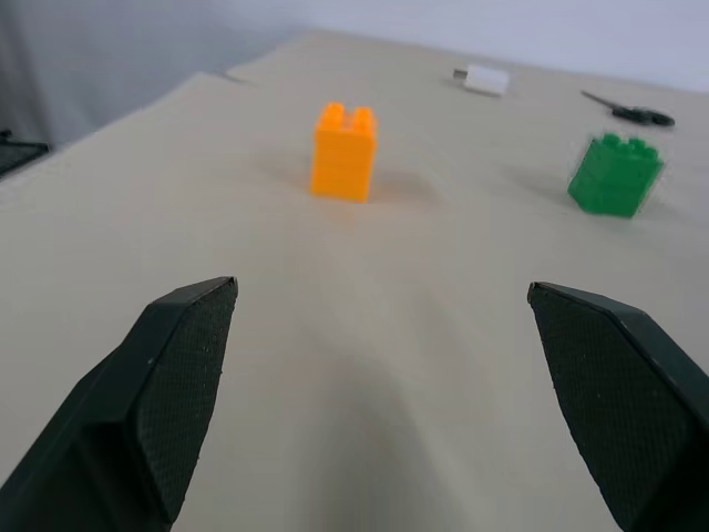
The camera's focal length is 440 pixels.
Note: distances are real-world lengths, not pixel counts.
The distance of the point at (419,329) from the point at (463,395) is about 2.9 cm.
The distance of the point at (379,348) from the orange-yellow cube at (345,151) is about 11.7 cm.
The distance of the point at (154,337) from the point at (295,461) is about 5.5 cm.
The distance of the point at (355,490) from the point at (14,81) is about 121.6 cm.
Out of the orange-yellow cube at (345,151) and the point at (154,337), closest to the camera is the point at (154,337).
The camera is separated from the point at (14,81) by 94.5 cm.
